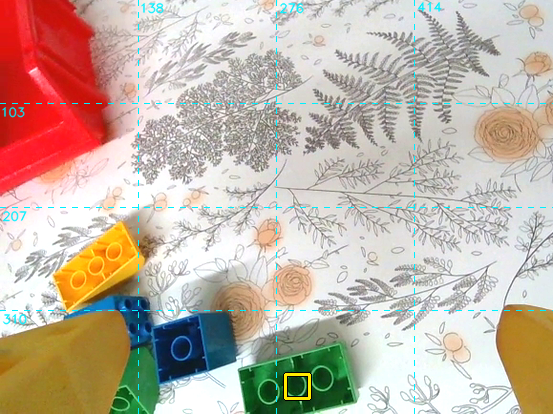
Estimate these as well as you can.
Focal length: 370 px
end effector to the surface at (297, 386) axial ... 7.5 cm
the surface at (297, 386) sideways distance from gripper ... Left: 0.7 cm
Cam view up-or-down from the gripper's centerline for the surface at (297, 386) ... Down
